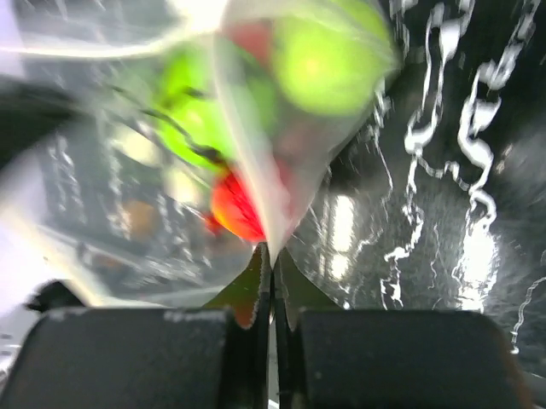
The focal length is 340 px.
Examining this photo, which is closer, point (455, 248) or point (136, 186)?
point (455, 248)

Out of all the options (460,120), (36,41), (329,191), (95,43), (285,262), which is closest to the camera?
(285,262)

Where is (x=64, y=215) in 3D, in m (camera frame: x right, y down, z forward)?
(-0.390, 0.013, 0.609)

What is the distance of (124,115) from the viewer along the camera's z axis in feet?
1.499

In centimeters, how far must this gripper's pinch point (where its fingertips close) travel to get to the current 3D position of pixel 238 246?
26.2

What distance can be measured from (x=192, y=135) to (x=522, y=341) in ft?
0.978

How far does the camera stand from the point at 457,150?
25.9cm

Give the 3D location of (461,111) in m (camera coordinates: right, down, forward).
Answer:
(0.141, -0.074, 0.252)

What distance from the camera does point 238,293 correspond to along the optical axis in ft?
0.295

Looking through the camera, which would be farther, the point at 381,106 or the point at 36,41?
the point at 36,41

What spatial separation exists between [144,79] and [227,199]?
0.920ft

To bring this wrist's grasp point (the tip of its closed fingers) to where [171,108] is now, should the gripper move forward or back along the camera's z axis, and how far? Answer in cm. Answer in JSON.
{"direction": "forward", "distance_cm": 5.5}

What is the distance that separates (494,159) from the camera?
24.8cm

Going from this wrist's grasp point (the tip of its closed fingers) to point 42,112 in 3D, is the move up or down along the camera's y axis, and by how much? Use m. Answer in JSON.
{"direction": "up", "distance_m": 0.058}

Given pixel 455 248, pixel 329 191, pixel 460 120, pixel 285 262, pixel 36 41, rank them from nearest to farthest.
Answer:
1. pixel 285 262
2. pixel 460 120
3. pixel 455 248
4. pixel 329 191
5. pixel 36 41

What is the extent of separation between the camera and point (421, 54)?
257 millimetres

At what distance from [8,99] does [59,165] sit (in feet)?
1.733

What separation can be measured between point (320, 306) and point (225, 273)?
363mm

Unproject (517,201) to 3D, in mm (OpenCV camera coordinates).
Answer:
(179, -5, 246)

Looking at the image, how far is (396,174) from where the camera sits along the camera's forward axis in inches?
11.33

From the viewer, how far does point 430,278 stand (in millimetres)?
292

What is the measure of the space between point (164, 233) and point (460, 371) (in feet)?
1.576

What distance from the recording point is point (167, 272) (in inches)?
19.43

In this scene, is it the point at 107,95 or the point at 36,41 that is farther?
the point at 36,41

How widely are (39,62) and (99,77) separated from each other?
138 mm

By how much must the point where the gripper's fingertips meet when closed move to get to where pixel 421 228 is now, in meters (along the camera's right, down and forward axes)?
(0.127, -0.002, 0.138)

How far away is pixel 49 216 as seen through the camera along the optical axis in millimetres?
635
